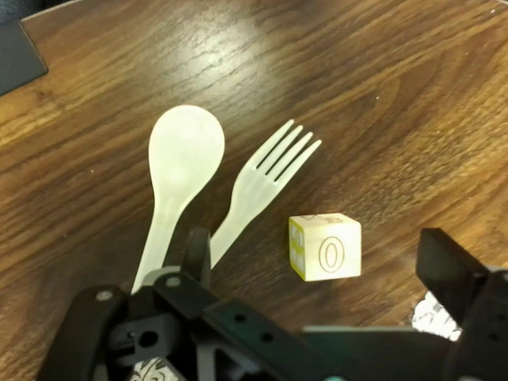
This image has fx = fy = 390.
Prompt: Hey, how would you shift the fork at <254, 191> so it ends up where the block at <325, 247> is? Use the camera's left/right, up/down and forward/back. (Unit: cm) A rough figure will do. Positive means left and down and forward.
Response: [-4, +3, -1]

Prompt: If the fingers spread to 6.1 cm, is the block at <325, 247> too wide for them?
Response: No

